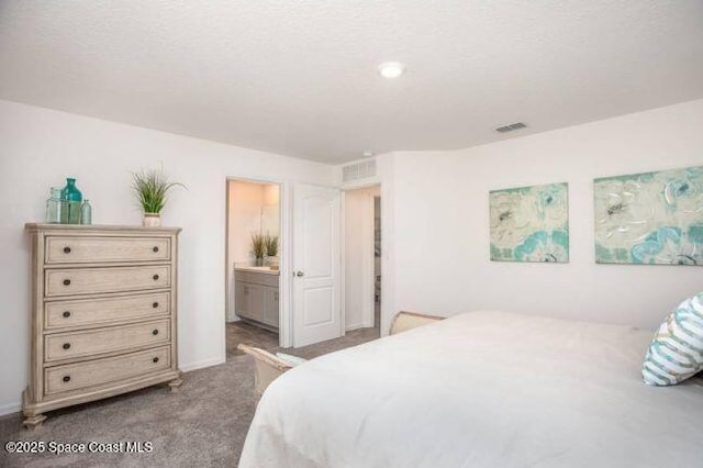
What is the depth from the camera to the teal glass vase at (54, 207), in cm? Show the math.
Edges: (53, 186), (53, 223)
Real size across the view: about 27.7 cm
Size in the image = 223 - 186 = 37 px
Focal length: about 350 px
Distance from the camera = focal length * real size / size in the image = 350 * 27.7 / 37 = 262.0 cm
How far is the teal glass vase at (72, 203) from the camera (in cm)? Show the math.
Edges: (71, 177), (71, 224)
Real size across the view: about 36.3 cm
Size in the image = 224 - 177 = 47 px
Distance from the camera = focal length * real size / size in the image = 350 * 36.3 / 47 = 270.3 cm
